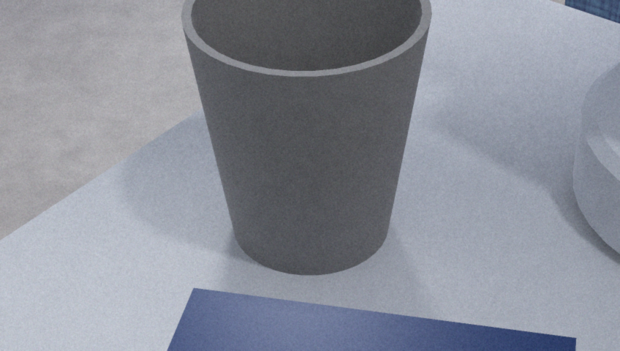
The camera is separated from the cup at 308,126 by 14.5 inches.
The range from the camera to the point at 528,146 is 18.5 inches.
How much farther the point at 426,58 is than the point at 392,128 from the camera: 5.4 inches.
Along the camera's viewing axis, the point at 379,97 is 14.5 inches out.
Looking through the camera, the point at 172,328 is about 15.6 inches away.
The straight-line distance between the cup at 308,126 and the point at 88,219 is 4.3 inches.
